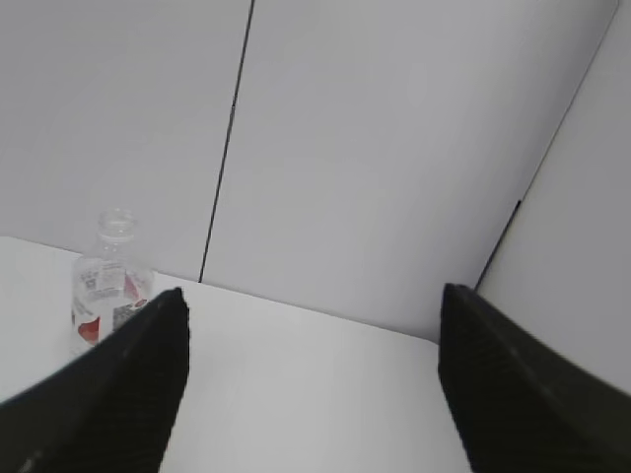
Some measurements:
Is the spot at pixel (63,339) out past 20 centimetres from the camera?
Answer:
yes
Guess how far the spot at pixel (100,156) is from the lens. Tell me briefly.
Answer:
About 61 centimetres from the camera.
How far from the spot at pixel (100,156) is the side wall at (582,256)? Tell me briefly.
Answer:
Roughly 56 centimetres.
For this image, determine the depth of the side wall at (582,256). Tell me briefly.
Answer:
Around 48 centimetres.
